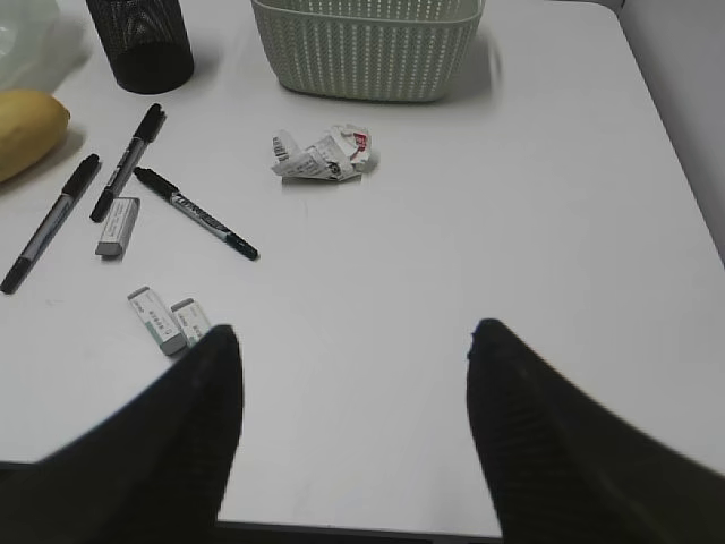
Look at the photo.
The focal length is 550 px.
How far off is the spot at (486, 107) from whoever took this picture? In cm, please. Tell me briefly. The spot at (486, 107) has a depth from the camera of 53 centimetres.
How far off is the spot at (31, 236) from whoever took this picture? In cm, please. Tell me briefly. The spot at (31, 236) has a depth from the camera of 42 centimetres.
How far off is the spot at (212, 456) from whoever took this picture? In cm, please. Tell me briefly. The spot at (212, 456) has a depth from the camera of 10 centimetres.
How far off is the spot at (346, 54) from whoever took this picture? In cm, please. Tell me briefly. The spot at (346, 54) has a depth from the camera of 48 centimetres.
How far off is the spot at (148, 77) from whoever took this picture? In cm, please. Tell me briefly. The spot at (148, 77) has a depth from the camera of 52 centimetres.
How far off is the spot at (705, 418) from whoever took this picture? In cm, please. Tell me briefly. The spot at (705, 418) has a depth from the camera of 35 centimetres.
